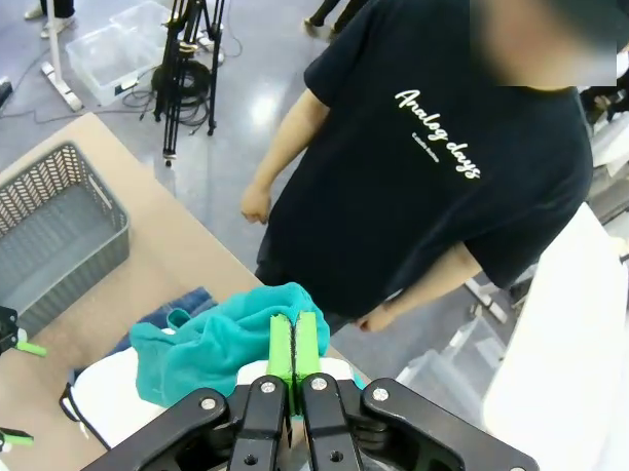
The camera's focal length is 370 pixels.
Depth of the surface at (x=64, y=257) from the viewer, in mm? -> Roughly 567 mm.
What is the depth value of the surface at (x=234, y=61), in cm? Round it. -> Roughly 215 cm.
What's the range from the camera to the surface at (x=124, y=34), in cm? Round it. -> Roughly 177 cm.
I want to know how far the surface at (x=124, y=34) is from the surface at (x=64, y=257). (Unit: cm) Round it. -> Roughly 184 cm.
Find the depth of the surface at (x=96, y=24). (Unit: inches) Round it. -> Roughly 77 in.
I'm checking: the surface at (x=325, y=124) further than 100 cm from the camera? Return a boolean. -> False
